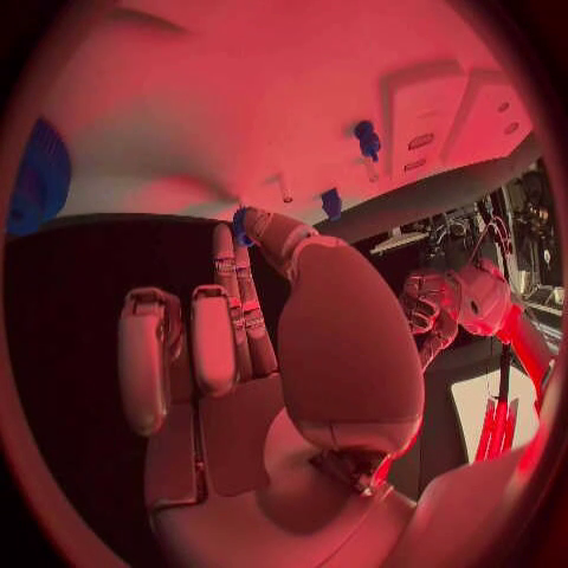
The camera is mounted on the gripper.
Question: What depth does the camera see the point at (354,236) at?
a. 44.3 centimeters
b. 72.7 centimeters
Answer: a

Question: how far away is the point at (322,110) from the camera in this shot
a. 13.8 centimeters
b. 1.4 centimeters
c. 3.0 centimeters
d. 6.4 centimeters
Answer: d

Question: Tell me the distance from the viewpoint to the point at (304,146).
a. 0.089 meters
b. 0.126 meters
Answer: a

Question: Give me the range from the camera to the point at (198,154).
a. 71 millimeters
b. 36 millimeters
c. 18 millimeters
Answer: a

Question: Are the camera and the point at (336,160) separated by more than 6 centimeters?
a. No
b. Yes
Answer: b

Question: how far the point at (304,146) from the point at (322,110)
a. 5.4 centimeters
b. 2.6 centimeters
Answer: b

